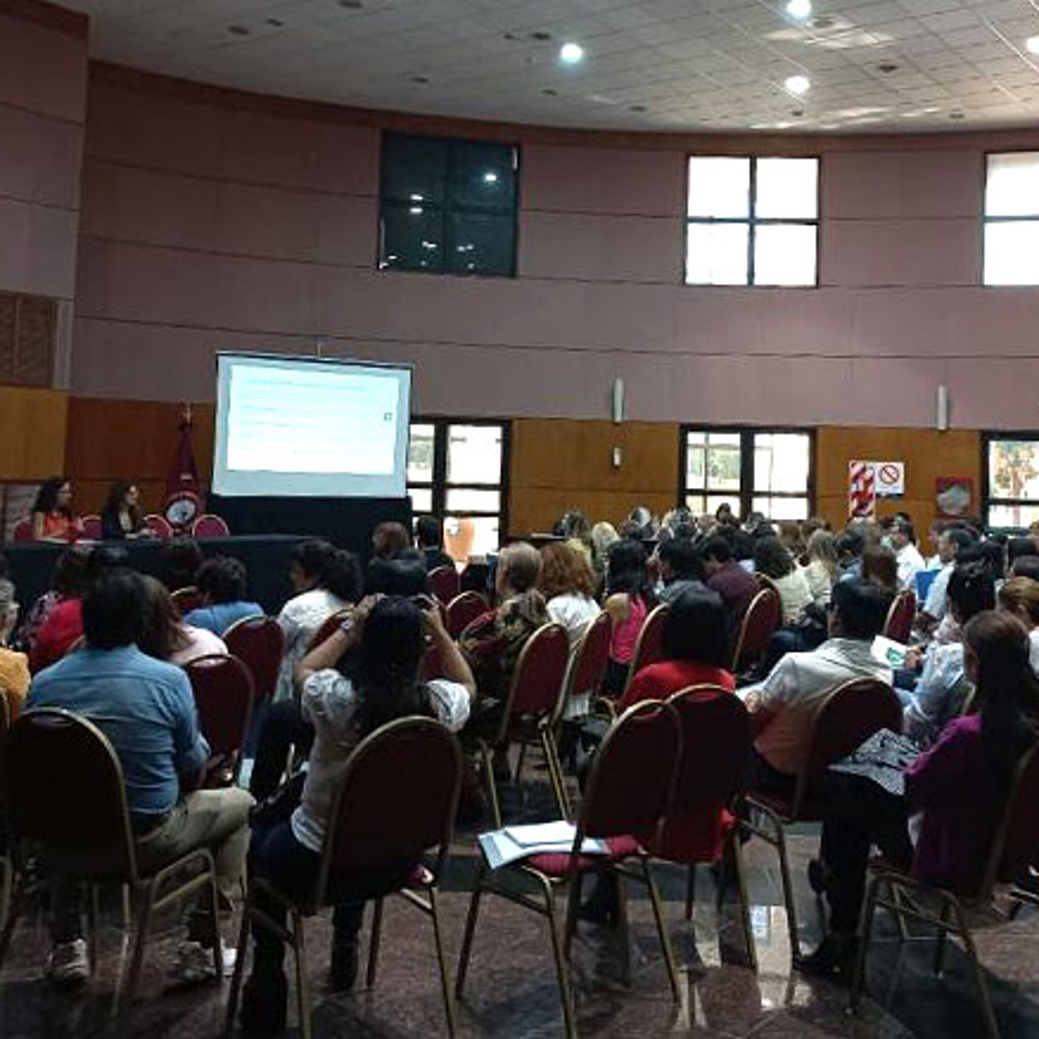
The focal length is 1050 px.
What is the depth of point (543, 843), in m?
2.928
